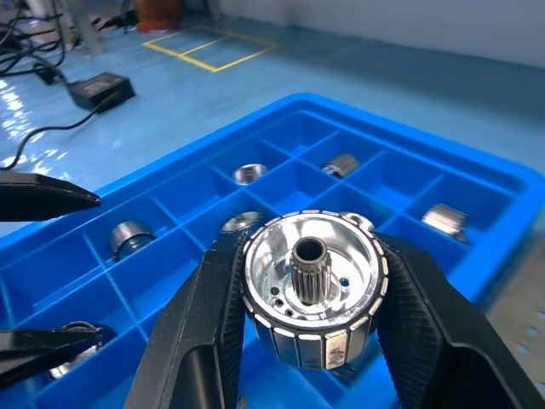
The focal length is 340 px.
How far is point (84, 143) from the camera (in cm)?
45.3
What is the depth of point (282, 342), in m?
0.076
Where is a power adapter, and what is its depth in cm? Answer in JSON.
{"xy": [88, 93], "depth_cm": 51.9}
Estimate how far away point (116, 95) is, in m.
0.532
